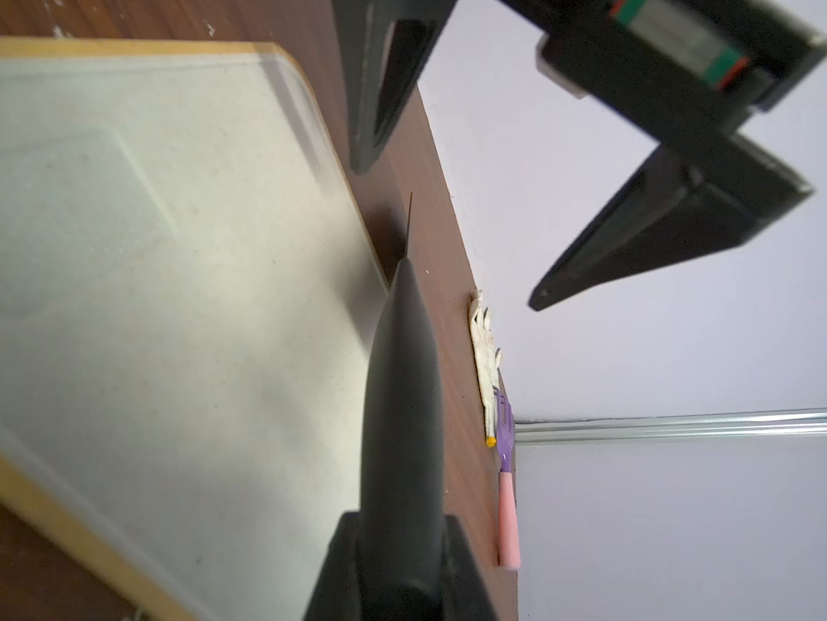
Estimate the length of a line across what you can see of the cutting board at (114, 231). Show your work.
Physical size: about 14.9 cm
Edges: (106, 580), (119, 41)
Size in the image = sqrt((119 - 106)^2 + (580 - 41)^2) = 539 px
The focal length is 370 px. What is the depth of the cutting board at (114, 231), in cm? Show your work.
Depth = focal length * physical size / size in the image = 370 * 14.9 / 539 = 10.2 cm
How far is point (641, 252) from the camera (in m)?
0.119
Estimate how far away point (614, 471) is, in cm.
74.1
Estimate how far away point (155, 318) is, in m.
0.113
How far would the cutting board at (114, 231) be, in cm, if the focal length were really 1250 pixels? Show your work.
Depth = focal length * physical size / size in the image = 1250 * 14.9 / 539 = 34.6 cm
